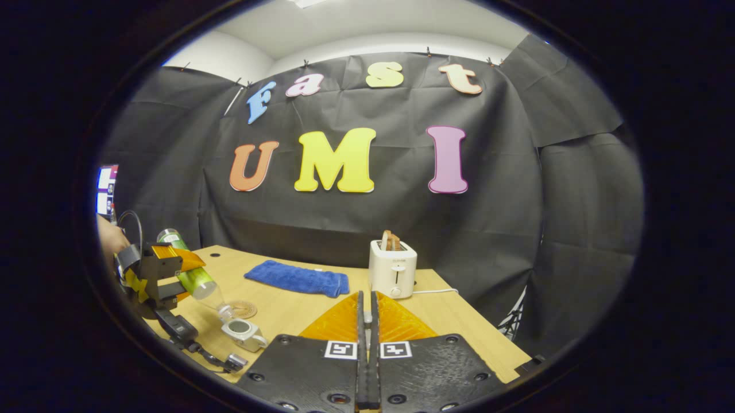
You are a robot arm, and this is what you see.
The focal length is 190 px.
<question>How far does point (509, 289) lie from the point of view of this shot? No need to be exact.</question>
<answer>51 centimetres, roughly.</answer>
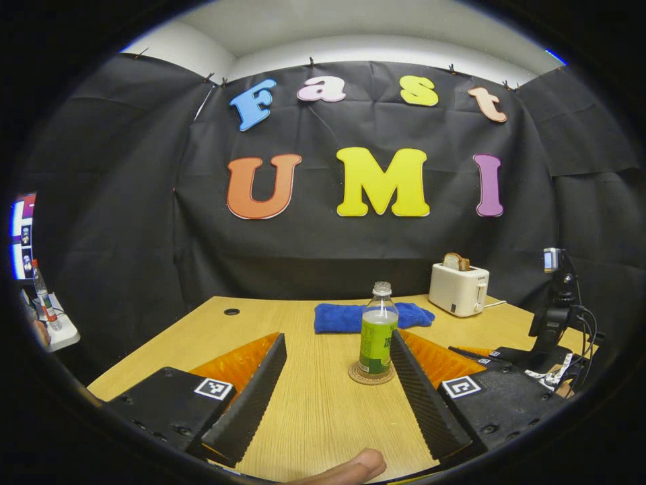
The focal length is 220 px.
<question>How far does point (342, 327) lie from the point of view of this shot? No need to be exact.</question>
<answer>50 centimetres, roughly.</answer>
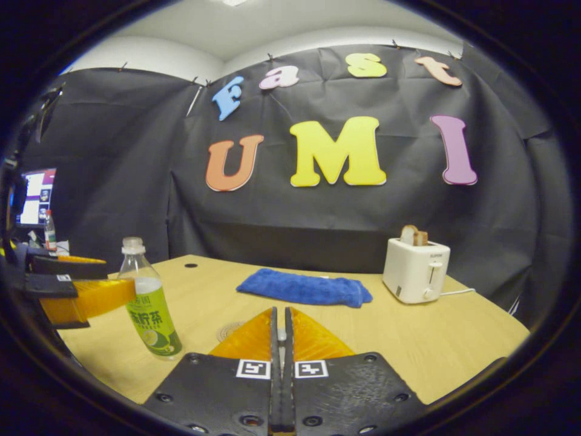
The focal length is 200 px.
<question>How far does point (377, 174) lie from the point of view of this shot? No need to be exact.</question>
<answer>59 centimetres, roughly.</answer>
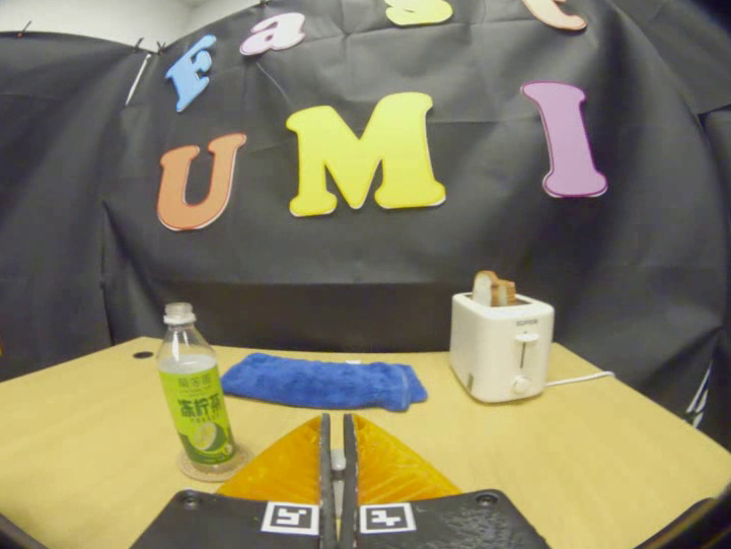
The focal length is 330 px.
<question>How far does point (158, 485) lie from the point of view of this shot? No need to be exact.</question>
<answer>23 centimetres, roughly.</answer>
